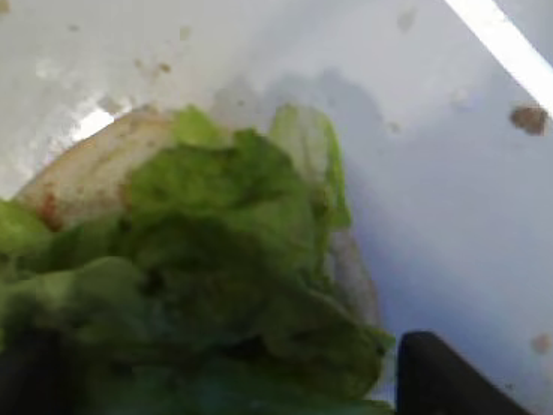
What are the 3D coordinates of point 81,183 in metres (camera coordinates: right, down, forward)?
(-0.040, -0.005, 0.147)

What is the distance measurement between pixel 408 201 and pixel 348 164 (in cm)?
1.5

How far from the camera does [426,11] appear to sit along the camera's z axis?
0.483 feet

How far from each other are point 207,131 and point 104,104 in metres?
0.025

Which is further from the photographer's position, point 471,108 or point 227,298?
point 471,108

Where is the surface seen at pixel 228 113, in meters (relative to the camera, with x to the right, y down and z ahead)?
(-0.010, -0.020, 0.153)

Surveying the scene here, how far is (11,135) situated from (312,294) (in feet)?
0.254

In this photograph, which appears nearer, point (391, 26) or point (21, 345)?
point (21, 345)

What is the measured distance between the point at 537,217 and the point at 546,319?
0.075ft

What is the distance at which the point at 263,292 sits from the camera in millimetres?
120

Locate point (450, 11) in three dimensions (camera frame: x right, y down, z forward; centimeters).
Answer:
(3.4, -3.9, 14.7)

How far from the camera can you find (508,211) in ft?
0.514

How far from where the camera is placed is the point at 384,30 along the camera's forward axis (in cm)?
14.8

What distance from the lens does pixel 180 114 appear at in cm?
15.0

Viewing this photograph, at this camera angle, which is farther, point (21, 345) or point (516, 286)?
point (516, 286)

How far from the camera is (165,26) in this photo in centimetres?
14.9

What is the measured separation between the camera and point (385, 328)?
0.535 feet

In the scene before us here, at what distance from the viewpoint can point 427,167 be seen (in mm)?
155

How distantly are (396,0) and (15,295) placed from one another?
91mm

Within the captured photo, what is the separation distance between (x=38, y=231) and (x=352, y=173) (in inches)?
2.58

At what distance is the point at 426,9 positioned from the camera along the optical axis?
14.7 cm
